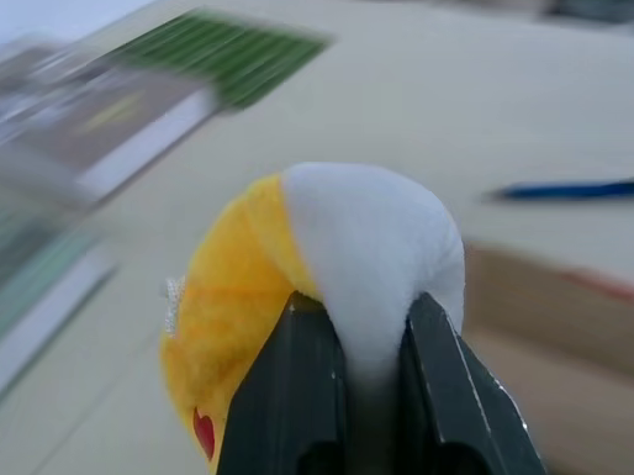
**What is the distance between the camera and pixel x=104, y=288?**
31.9 centimeters

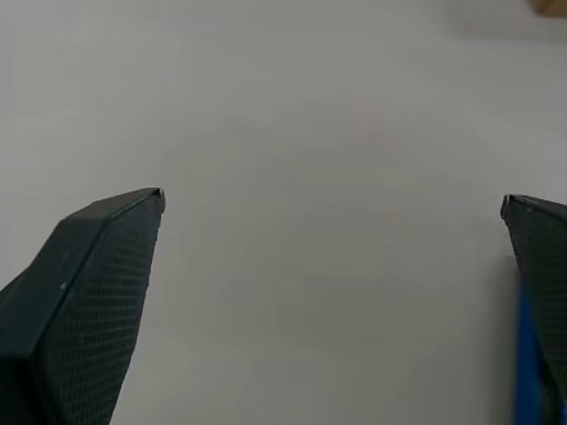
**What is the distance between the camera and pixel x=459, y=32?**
20.1 centimeters

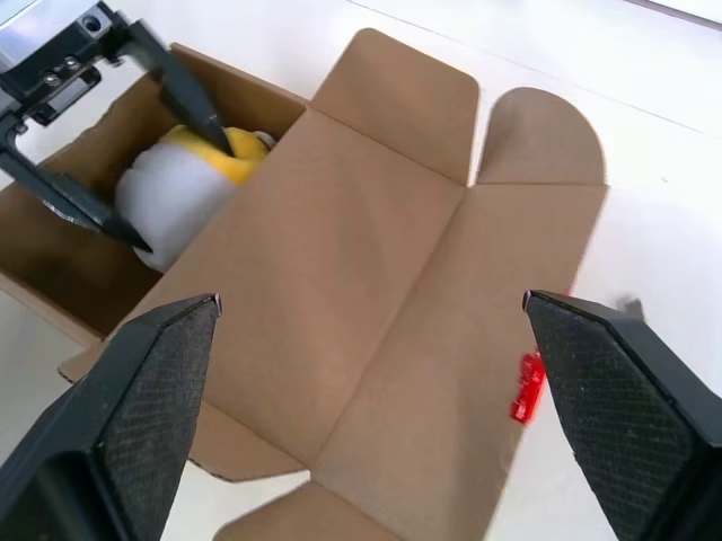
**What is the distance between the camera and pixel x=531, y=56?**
33.7 centimeters

